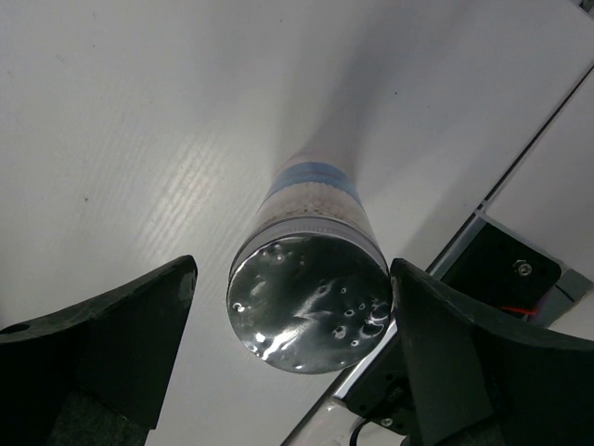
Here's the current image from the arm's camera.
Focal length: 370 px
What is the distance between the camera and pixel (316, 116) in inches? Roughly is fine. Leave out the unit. 10
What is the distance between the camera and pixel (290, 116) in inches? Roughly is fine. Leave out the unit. 10
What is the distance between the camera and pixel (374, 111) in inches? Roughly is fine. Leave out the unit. 10
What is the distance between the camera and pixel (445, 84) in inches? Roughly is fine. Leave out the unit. 9
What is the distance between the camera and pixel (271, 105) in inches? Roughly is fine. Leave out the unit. 10
